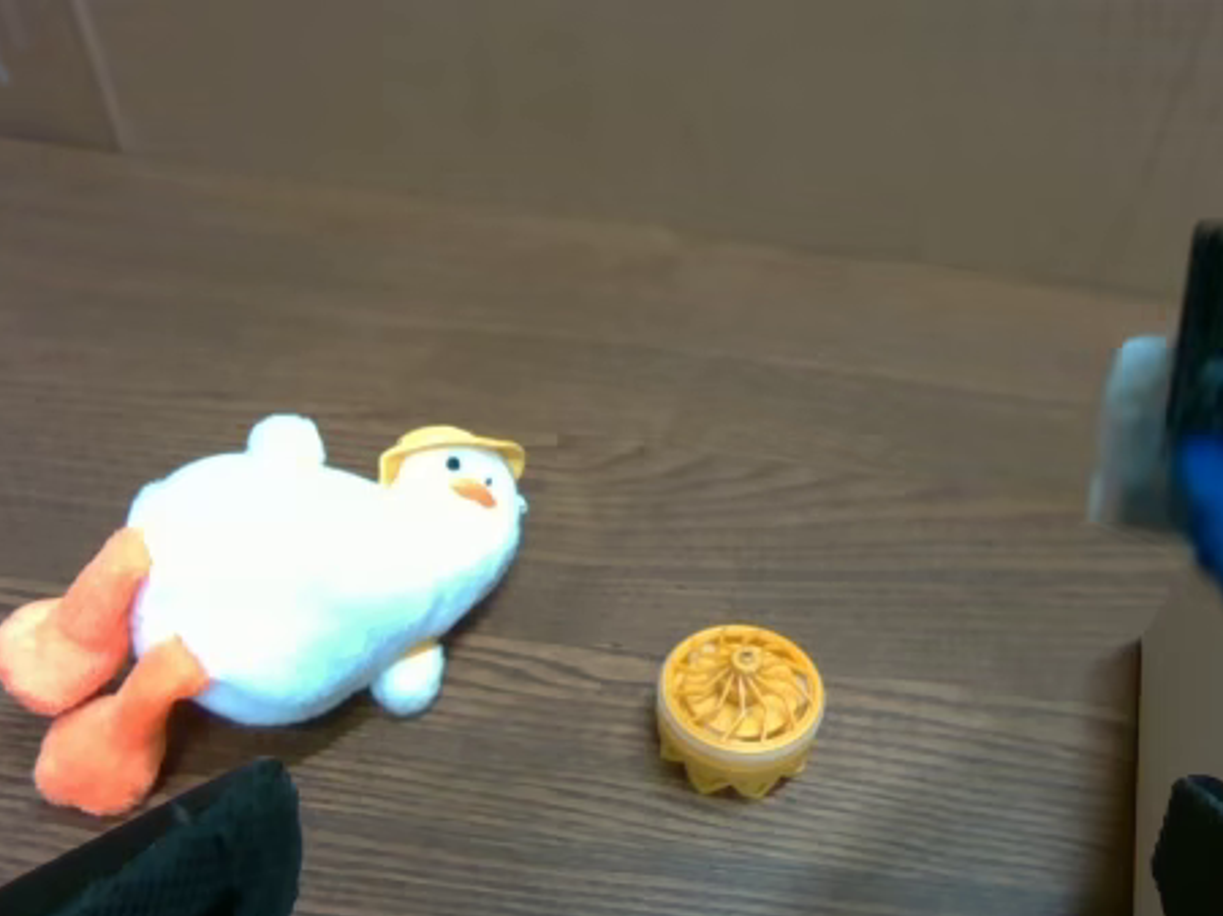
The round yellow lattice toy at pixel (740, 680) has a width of 5 cm.
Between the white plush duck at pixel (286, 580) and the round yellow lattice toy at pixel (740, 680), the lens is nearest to the white plush duck.
